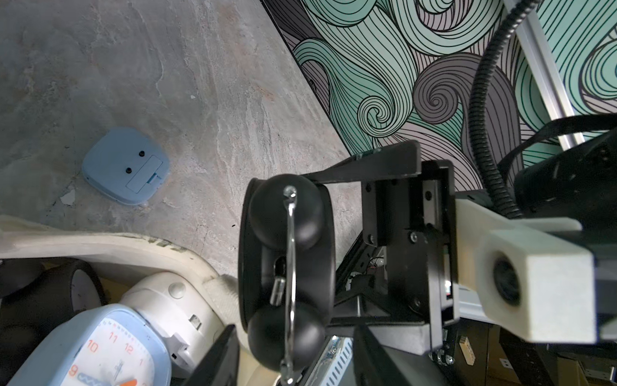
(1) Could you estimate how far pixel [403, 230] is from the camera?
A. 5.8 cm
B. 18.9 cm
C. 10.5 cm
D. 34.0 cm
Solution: B. 18.9 cm
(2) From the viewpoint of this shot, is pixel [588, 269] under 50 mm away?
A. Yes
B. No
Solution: B. No
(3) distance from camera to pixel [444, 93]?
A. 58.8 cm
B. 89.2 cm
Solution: A. 58.8 cm
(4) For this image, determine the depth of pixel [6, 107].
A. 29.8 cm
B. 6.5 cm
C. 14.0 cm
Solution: A. 29.8 cm
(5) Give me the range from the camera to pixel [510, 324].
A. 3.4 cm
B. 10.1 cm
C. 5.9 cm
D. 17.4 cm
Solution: B. 10.1 cm
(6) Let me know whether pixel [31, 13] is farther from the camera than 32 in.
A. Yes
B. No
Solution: B. No
